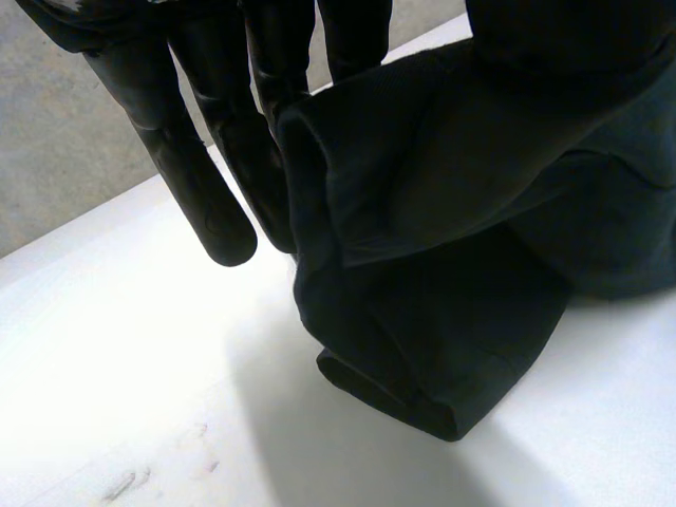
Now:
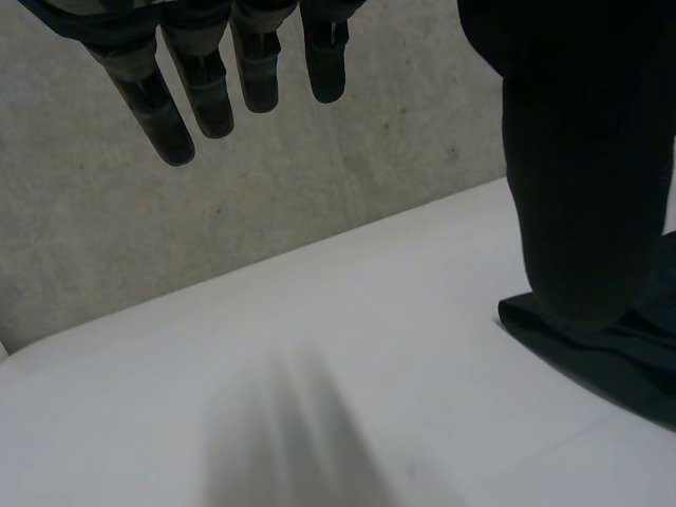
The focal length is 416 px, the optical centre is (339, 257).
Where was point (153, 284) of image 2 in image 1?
[96, 190]
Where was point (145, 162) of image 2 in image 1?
[47, 60]
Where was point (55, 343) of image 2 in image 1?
[16, 260]
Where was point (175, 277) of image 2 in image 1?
[117, 179]
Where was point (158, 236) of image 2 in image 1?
[87, 140]
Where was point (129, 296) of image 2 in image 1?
[75, 205]
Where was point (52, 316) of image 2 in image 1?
[3, 236]
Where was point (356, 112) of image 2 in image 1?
out of view
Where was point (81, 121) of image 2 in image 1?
out of view
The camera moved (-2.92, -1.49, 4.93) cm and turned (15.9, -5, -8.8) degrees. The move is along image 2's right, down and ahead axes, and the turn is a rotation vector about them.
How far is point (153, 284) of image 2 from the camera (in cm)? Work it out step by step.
In image 1: (96, 190)
Lens distortion: small
Without the rotation = (96, 190) rotated by (-15.9, 5, 8.8) degrees = (150, 275)
Parallax in y = 275 - 284 = -9 px, too small to triangulate
Depth by eye ≈ 65.7 cm
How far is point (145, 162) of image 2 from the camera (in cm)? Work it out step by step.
In image 1: (47, 60)
Lens distortion: small
Without the rotation = (47, 60) rotated by (-15.9, 5, 8.8) degrees = (142, 161)
Parallax in x = 142 - 145 = -3 px, too small to triangulate
Depth by eye ≈ 61.4 cm
